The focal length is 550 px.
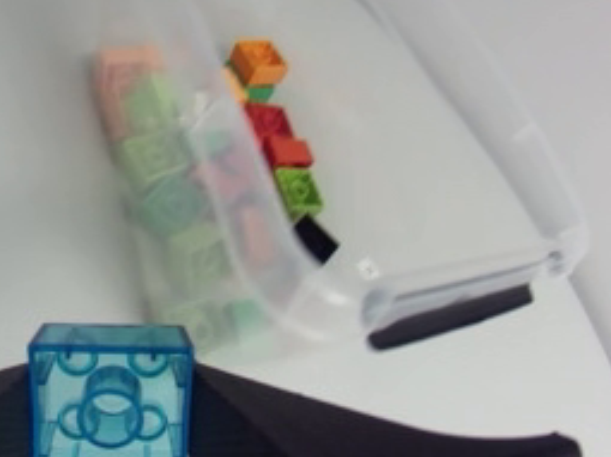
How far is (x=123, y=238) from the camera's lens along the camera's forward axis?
31.6 cm

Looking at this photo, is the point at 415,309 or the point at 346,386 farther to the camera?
the point at 346,386

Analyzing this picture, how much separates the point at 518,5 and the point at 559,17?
48 millimetres

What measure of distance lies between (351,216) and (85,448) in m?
0.342

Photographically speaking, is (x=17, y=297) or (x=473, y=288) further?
(x=17, y=297)

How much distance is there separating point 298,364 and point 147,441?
24.8cm

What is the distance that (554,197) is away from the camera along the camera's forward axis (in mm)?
249

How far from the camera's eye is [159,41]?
0.186 meters

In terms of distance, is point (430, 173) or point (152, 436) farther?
point (430, 173)

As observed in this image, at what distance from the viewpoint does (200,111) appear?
0.549 ft

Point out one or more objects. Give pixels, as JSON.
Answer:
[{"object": "container", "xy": [379, 94]}]

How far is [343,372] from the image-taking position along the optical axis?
1.146 ft

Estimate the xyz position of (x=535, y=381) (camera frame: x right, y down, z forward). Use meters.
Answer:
(0.216, 0.130, 0.448)

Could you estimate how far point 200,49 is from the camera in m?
0.171

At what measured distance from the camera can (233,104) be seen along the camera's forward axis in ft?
0.524

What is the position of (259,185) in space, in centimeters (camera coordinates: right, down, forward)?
(-1.2, -1.2, 15.0)

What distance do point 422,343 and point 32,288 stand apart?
0.902 feet

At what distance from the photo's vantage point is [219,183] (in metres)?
0.158
